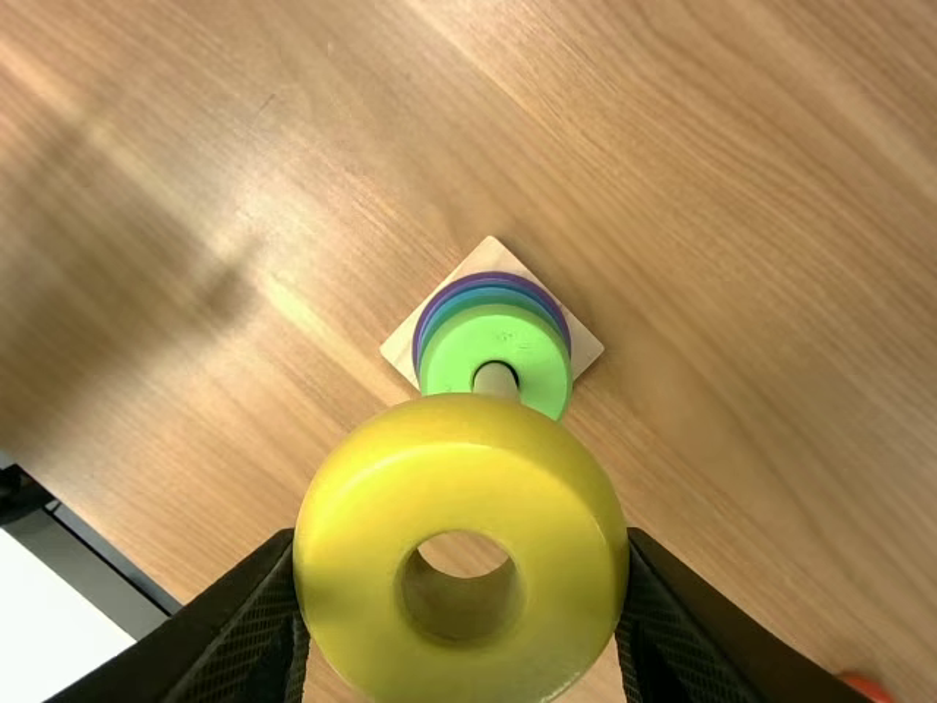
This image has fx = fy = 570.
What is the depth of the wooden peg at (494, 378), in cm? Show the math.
Real size ≈ 1.4 cm
Opposite edges: (474, 375), (517, 383)
Size in pixels = sqrt((517 - 474)^2 + (383 - 375)^2) = 44 px
Distance = focal length * real size / size in pixels = 570 * 1.4 / 44 = 18.1 cm
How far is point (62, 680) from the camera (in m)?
0.352
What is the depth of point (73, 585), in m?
0.347
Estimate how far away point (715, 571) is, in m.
0.325
